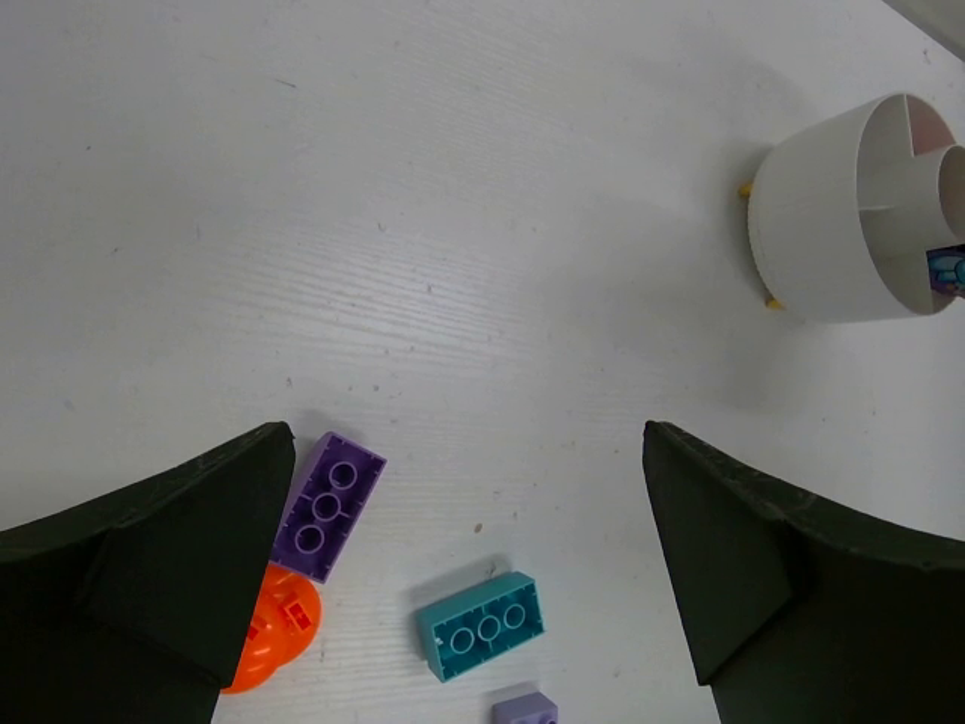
**Question:** When the teal plastic brick near 477,625 is moved to the purple brick near 333,486, is the motion up or down in the image?
[1] down [2] up
**Answer:** 2

**Question:** Is the end effector offset to the right relative to the purple brick near 333,486?
[1] No [2] Yes
**Answer:** 2

